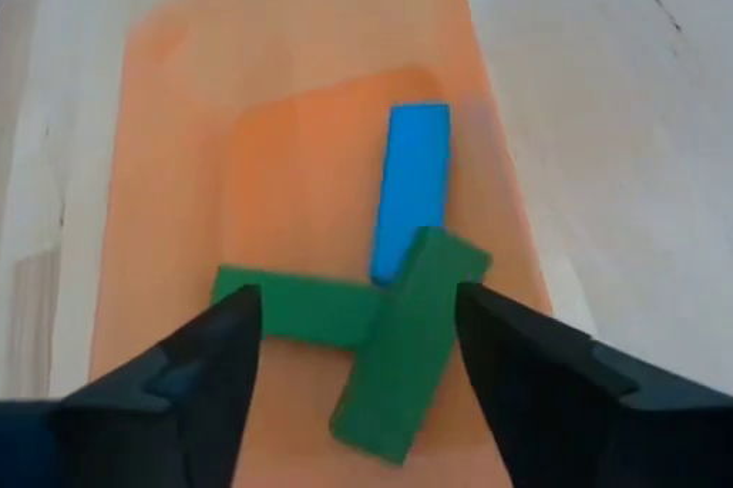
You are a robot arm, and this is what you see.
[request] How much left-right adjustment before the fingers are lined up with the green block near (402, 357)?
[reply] 2.1 cm to the right to line up with the green block near (402, 357).
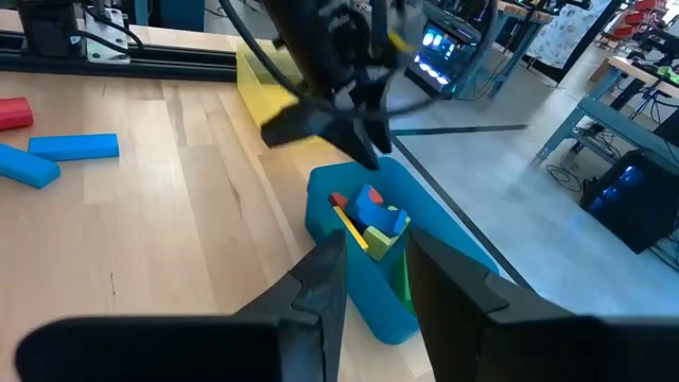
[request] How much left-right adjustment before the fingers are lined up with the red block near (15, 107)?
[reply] 35.2 cm to the left to line up with the red block near (15, 107).
